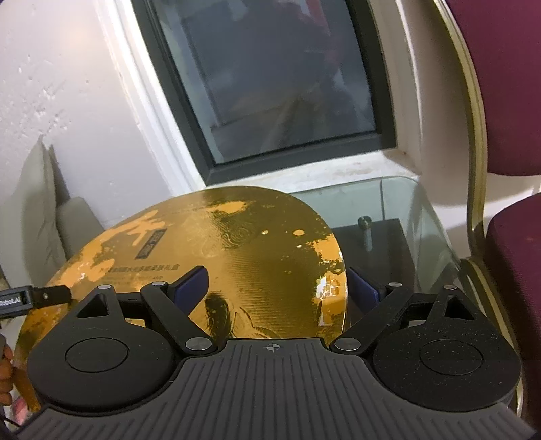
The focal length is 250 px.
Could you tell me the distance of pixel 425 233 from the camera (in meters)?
0.335

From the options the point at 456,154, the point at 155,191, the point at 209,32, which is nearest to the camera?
the point at 456,154

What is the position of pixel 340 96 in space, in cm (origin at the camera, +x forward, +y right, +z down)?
(48.8, 13.8, -25.5)

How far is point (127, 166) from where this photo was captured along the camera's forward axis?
50.9 cm

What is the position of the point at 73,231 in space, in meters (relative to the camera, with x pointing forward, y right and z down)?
(0.551, -0.579, 0.046)

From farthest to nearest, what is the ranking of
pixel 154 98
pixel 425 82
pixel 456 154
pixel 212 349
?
pixel 154 98
pixel 456 154
pixel 425 82
pixel 212 349

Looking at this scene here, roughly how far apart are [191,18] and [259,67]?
20.6 cm

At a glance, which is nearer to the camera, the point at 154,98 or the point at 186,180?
the point at 154,98

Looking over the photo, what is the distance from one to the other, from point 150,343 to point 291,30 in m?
0.553

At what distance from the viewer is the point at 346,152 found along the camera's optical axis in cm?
53.9

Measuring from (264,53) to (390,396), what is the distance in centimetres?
56.5

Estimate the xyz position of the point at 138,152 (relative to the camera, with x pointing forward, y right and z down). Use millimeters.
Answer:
(485, -303, -138)

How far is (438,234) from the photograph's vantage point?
0.326 meters

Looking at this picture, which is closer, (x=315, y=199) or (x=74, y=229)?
(x=315, y=199)

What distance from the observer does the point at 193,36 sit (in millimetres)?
440

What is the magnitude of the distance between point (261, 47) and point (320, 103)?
17.8 cm

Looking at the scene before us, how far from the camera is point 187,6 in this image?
15.48 inches

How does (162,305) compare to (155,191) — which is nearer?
(162,305)

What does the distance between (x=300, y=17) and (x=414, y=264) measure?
1.629ft

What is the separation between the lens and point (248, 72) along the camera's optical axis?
48.5 cm

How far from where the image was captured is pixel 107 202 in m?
0.593

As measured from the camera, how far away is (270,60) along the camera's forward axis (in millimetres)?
463

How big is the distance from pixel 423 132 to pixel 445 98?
7.6cm
